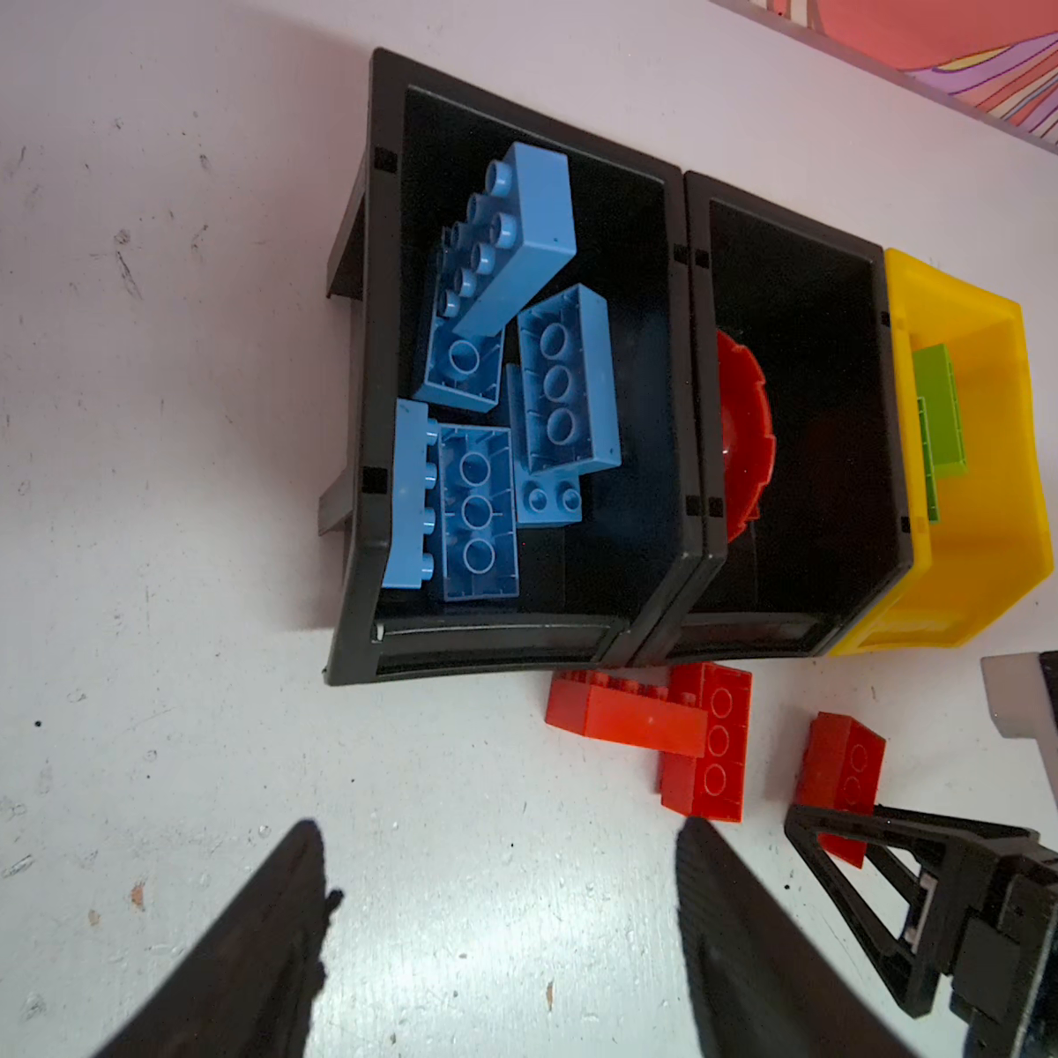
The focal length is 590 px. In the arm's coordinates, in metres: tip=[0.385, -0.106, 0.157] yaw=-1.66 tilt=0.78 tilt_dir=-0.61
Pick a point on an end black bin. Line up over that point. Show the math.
End black bin: pixel (606, 570)
Where the gripper would land: (330, 732)
Error right in the picture ≈ 0.101 m
Error up in the picture ≈ 0.057 m
Picture right, in the arm's axes = (cos(yaw), sin(yaw)) = (cos(-1.66), sin(-1.66)) = (-0.089, -0.996)
Picture up, in the arm's axes = (-sin(yaw), cos(yaw)) = (0.996, -0.089)
Move = error right * picture right + error up * picture up = 0.101 * (-0.089, -0.996) + 0.057 * (0.996, -0.089) = (0.048, -0.106) m
Target = tip + move = (0.385, -0.106) + (0.048, -0.106) = (0.433, -0.212) m
Distance to move = sqrt(0.048^2 + (-0.106)^2) = 0.116 m
Already lined up (within 0.02 m)? 0.116 >= 0.02, so no
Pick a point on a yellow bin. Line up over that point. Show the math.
Yellow bin: pixel (982, 553)
Where the gripper would land: (330, 732)
Error right in the picture ≈ 0.358 m
Error up in the picture ≈ 0.076 m
Picture right, in the arm's axes = (cos(yaw), sin(yaw)) = (cos(-1.66), sin(-1.66)) = (-0.089, -0.996)
Picture up, in the arm's axes = (-sin(yaw), cos(yaw)) = (0.996, -0.089)
Move = error right * picture right + error up * picture up = 0.358 * (-0.089, -0.996) + 0.076 * (0.996, -0.089) = (0.044, -0.363) m
Target = tip + move = (0.385, -0.106) + (0.044, -0.363) = (0.429, -0.469) m
Distance to move = sqrt(0.044^2 + (-0.363)^2) = 0.366 m
Already lined up (within 0.02 m)? 0.366 >= 0.02, so no
